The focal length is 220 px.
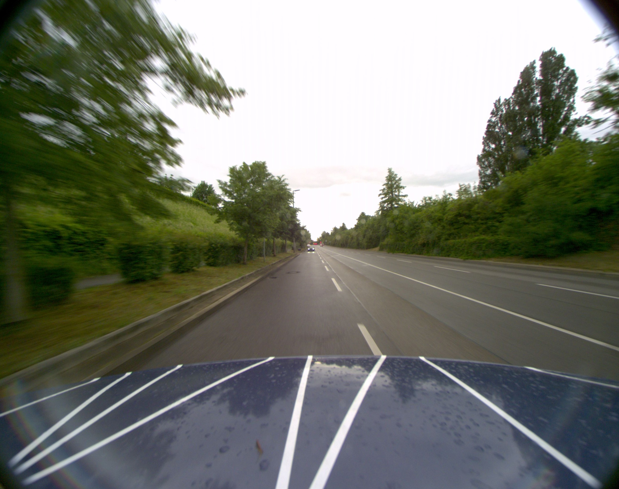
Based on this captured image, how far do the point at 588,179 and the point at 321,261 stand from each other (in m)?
17.6

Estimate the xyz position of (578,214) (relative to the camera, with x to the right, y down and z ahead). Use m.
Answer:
(13.30, -1.60, 10.80)

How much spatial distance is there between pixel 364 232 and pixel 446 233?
30998 mm

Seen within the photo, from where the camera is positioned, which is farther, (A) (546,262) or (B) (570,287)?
(A) (546,262)

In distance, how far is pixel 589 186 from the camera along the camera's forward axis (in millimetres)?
11100

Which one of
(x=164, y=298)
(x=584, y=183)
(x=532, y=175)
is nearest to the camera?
(x=164, y=298)

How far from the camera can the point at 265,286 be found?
30.4 ft

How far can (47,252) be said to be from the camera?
257 inches

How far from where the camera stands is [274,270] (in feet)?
45.8

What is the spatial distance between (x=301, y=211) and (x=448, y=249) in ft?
43.3

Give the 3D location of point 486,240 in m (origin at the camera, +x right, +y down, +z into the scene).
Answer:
(11.81, -0.41, 14.57)

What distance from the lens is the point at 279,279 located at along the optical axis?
11.2 metres

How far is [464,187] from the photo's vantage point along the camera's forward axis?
2163cm

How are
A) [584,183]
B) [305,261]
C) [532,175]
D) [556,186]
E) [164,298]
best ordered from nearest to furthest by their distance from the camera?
[164,298] < [584,183] < [556,186] < [532,175] < [305,261]

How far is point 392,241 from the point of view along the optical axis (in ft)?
105

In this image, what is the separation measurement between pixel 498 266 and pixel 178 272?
1629 cm

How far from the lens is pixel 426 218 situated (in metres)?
22.4

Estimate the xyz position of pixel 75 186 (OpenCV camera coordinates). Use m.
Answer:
(-2.45, -0.63, 2.27)

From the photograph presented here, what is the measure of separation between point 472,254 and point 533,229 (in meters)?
3.88

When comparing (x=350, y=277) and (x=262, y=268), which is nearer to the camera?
(x=350, y=277)

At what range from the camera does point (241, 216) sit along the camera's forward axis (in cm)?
1186

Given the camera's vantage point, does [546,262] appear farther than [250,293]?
Yes

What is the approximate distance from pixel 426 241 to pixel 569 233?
11.1m
